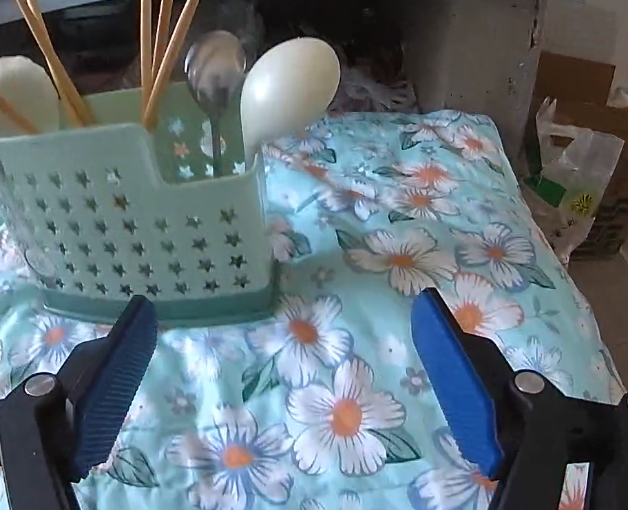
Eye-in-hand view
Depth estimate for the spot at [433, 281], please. The camera sees the spot at [433, 281] at a depth of 281 mm.
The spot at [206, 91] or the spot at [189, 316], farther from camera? Depth comparison of the spot at [206, 91] and the spot at [189, 316]: the farther is the spot at [189, 316].
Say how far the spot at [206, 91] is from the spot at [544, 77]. Going straight from the spot at [206, 91] to the spot at [544, 77] covers 1038 mm.
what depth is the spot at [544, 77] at The spot at [544, 77] lies at roughly 928 mm from the camera.
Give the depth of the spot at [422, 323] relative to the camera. The camera is separated from the spot at [422, 323] by 113 mm.
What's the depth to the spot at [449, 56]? In camera coordinates, the spot at [449, 56] has a depth of 449 mm.
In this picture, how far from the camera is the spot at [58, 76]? The depth of the spot at [58, 76] is 213 mm.
